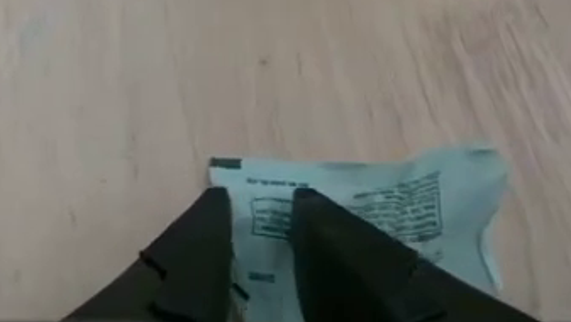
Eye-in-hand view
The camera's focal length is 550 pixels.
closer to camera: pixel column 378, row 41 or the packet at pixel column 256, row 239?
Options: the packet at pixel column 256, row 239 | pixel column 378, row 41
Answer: the packet at pixel column 256, row 239
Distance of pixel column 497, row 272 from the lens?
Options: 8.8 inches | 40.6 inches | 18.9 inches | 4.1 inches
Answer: 4.1 inches
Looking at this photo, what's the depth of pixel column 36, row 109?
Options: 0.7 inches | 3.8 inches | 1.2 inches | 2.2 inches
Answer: 3.8 inches
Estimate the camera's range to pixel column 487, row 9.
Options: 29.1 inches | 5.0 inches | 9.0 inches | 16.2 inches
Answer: 5.0 inches
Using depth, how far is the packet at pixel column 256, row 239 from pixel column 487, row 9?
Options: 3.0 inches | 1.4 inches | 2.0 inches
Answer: 3.0 inches
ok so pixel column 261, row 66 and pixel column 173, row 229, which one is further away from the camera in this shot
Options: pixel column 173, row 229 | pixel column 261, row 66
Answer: pixel column 261, row 66
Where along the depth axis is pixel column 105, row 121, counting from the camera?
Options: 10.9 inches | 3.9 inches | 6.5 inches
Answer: 3.9 inches
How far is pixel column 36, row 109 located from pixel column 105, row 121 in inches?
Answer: 0.5 inches
